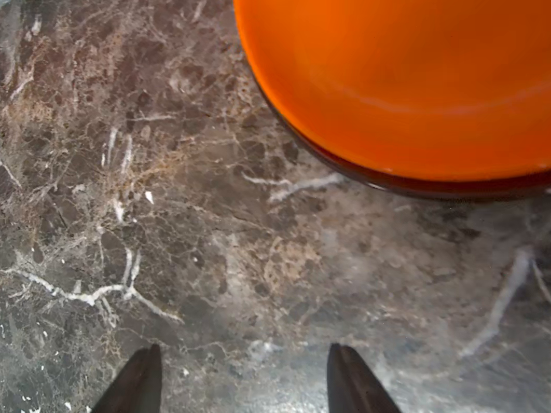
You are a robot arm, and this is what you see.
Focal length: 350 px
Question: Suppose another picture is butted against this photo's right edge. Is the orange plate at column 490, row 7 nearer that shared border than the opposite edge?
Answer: yes

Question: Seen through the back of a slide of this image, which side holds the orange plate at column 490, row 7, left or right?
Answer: left

